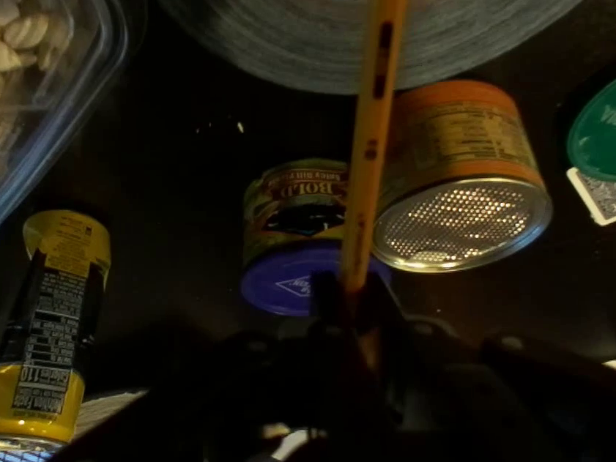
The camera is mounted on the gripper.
Is point (455, 226) more distant from the camera than 210 mm? Write 1 for yes and 0 for no. 1
I wonder if point (451, 32) is further away from the camera than the purple-lidded can. Write 1 for yes and 0 for no. 0
depth from camera for point (369, 340) approximately 143 mm
Do you see a grey tape roll anywhere? Write 1 for yes and 0 for no. 1
Could you check which is nearer to the camera, the orange can or point (58, 254)? the orange can
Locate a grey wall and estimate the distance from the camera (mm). There isn't a grey wall in this view.
